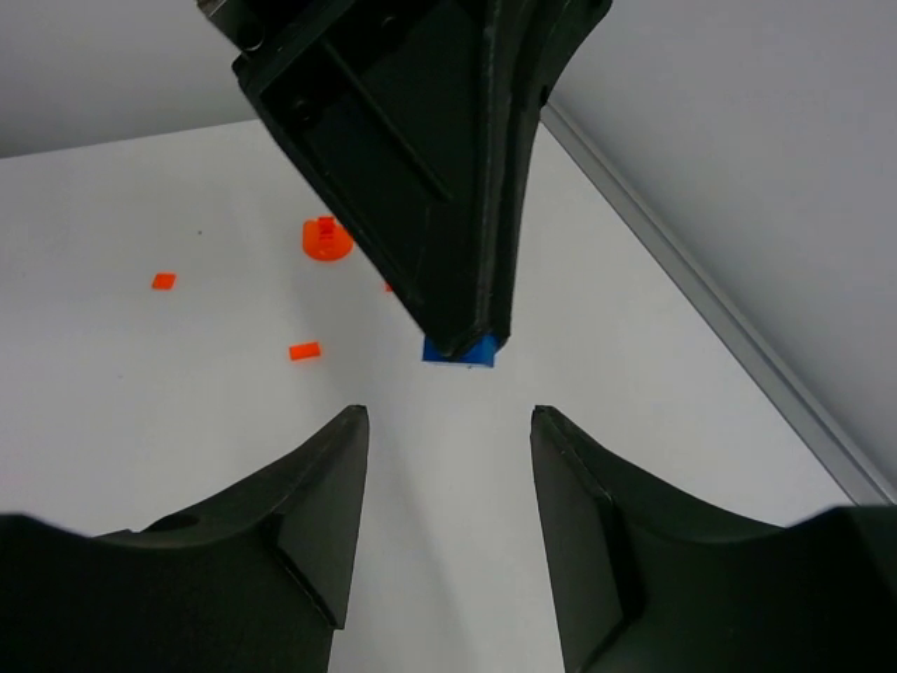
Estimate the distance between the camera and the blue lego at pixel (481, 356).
5 inches
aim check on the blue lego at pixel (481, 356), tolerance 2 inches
Yes
